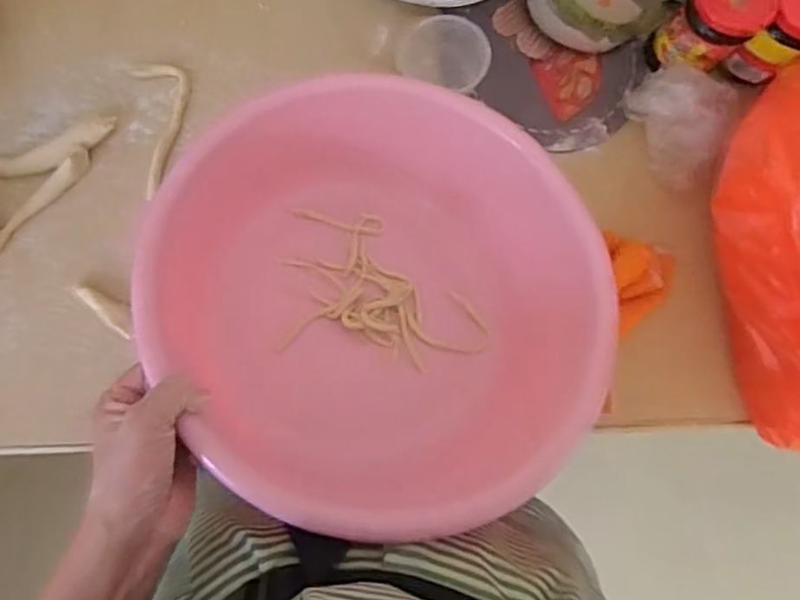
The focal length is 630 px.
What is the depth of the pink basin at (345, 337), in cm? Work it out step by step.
Edge pixels: (131, 307), (617, 307)
Physical span ≈ 35.6 cm
Span in pixels = 617 - 131 = 486 px
Depth = focal length × physical span / span in pixels = 630 × 35.6 / 486 = 46.1 cm
